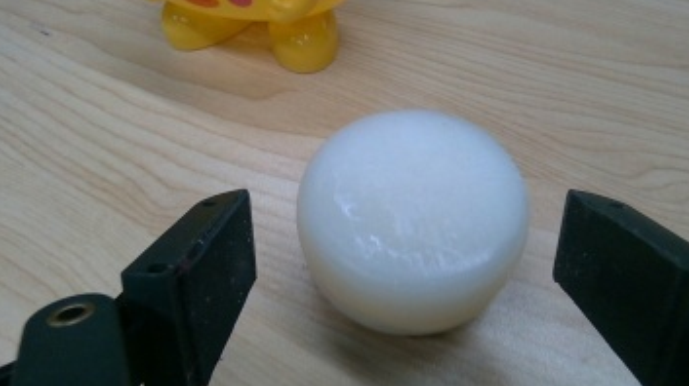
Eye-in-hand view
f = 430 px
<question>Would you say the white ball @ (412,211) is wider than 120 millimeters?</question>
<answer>nope</answer>
